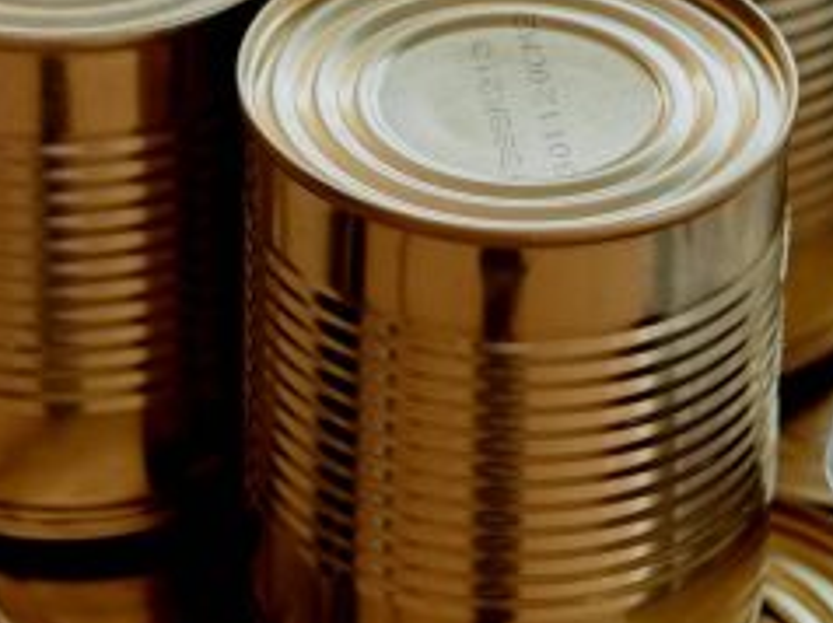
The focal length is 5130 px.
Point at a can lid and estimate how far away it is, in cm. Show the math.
Pixel: (519, 82)
Edges: (239, 68), (792, 96)
Size in pixels = sqrt((792 - 239)**2 + (96 - 68)**2) = 554 px
Physical size ~ 8.8 cm
Distance = focal length * physical size / size in pixels = 5130 * 8.8 / 554 = 81.5 cm
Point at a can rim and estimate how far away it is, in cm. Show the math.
Pixel: (544, 201)
Edges: (236, 82), (796, 89)
Size in pixels = sqrt((796 - 236)**2 + (89 - 82)**2) = 560 px
Physical size ~ 8.9 cm
Distance = focal length * physical size / size in pixels = 5130 * 8.9 / 560 = 81.5 cm
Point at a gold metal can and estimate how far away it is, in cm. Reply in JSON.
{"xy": [512, 327], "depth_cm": 77.5}
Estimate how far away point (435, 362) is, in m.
0.781
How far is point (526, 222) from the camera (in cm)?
77.5
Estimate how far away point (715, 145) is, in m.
0.800
